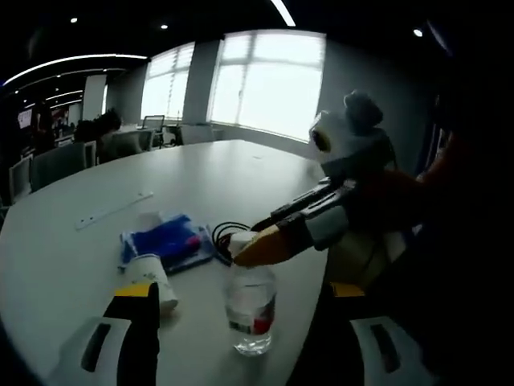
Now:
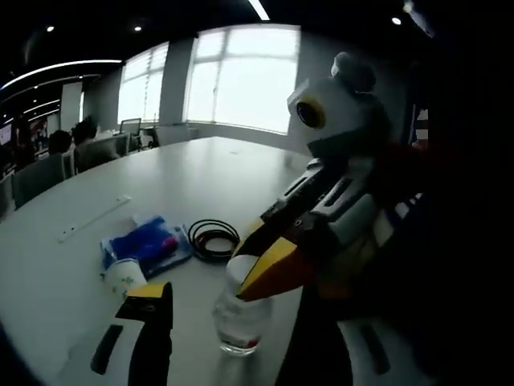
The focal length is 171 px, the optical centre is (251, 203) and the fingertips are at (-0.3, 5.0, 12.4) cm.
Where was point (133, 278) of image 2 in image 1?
[156, 274]
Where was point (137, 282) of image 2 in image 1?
[159, 278]
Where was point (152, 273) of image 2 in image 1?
[172, 271]
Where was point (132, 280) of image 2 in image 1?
[155, 276]
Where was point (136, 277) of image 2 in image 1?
[159, 273]
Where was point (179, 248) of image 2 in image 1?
[202, 248]
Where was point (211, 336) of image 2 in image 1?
[224, 335]
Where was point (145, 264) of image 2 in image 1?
[167, 262]
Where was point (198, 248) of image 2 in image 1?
[221, 250]
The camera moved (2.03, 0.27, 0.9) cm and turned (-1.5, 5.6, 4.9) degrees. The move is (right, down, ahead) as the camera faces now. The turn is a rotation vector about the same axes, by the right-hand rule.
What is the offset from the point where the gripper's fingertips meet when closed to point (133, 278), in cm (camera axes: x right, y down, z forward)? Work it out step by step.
Match in image 1: (156, 274)
Lens distortion: too large to triangulate
Depth by eye ≈ 21.0 cm
Right of the camera ≈ -19.2 cm
Down from the camera ≈ 12.3 cm
From the fingertips = (right, down, depth) - fingertips = (-19.2, 12.3, 21.0) - (-0.3, 5.0, 12.4) = (-18.9, 7.3, 8.6) cm
Would closing now pinch that exact spot? no
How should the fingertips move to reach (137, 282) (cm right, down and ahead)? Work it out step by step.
Match in image 1: (159, 278)
Lens distortion: too large to triangulate
Depth by eye ≈ 20.7 cm
Right of the camera ≈ -18.2 cm
Down from the camera ≈ 12.7 cm
From the fingertips = (right, down, depth) - fingertips = (-18.2, 12.7, 20.7) - (-0.3, 5.0, 12.4) = (-17.9, 7.7, 8.3) cm
Would closing now pinch that exact spot? no
